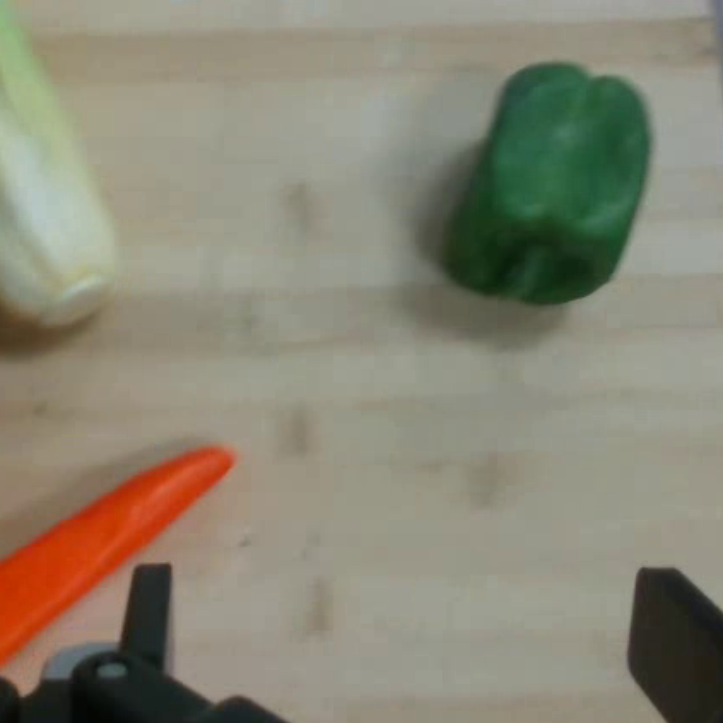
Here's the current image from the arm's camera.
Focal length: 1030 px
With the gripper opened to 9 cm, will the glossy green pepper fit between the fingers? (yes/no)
Yes.
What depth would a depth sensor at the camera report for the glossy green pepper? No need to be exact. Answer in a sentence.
It's 37 cm away.
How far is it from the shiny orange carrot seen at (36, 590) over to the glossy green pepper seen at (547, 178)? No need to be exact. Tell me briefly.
Somewhere around 24 cm.
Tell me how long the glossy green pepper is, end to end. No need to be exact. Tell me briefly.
Approximately 9 cm.
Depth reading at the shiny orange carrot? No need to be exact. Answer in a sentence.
I'd estimate 37 cm.
